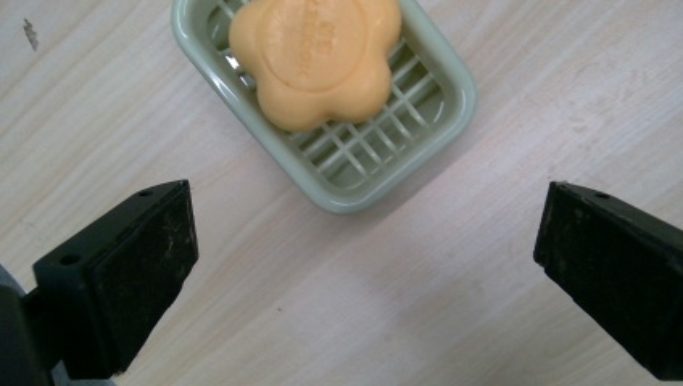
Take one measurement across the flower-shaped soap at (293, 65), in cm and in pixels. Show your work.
Physical span ~ 5.4 cm
Endpoints: (242, 65), (387, 65)
Span in pixels = 387 - 242 = 145 px
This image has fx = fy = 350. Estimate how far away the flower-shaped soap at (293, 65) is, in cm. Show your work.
Depth = focal length * physical span / span in pixels = 350 * 5.4 / 145 = 13.0 cm
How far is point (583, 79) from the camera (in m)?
0.167
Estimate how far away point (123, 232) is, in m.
0.067
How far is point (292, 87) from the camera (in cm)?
12.6
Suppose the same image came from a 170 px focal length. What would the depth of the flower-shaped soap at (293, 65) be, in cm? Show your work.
Depth = focal length * physical span / span in pixels = 170 * 5.4 / 145 = 6.3 cm
